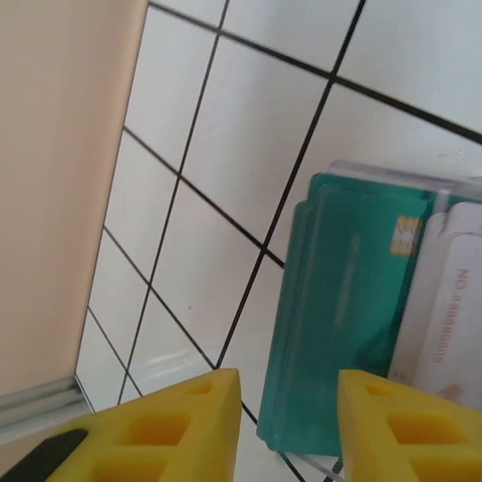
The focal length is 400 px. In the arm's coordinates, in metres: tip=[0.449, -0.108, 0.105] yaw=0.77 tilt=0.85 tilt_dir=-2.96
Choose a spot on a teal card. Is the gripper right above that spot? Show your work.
Teal card: at (345, 302)
Spot straight below the gripper: (366, 355)
Offset right in the picture ≈ -0.004 m
Offset up in the picture ≈ 0.015 m
Picture right, in the arm's axes = (cos(yaw), sin(yaw)) = (cos(0.77), sin(0.77)) = (0.718, 0.696)
Picture up, in the arm's axes = (-sin(yaw), cos(yaw)) = (-0.696, 0.718)
Move = offset right × picture right + offset up × picture up = -0.004 × (0.718, 0.696) + 0.015 × (-0.696, 0.718) = (-0.013, 0.008) m
Goal = tip + move = (0.449, -0.108) + (-0.013, 0.008) = (0.436, -0.100) m
Distance to move = √((-0.013)² + 0.008²) = 0.015 m
Lined up (within 0.02 m)? 0.015 < 0.02, so yes
